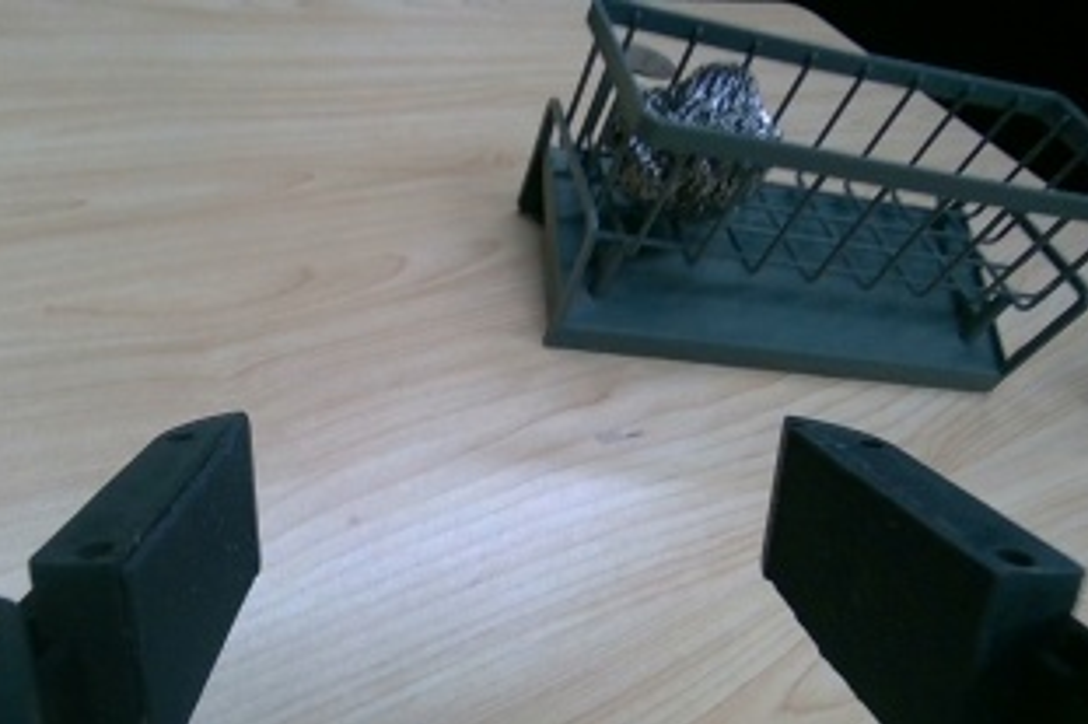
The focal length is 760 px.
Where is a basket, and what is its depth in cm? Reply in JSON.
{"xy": [788, 292], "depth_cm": 33.8}
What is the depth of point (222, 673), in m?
0.206
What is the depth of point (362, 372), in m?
0.284
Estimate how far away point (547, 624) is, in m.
0.238
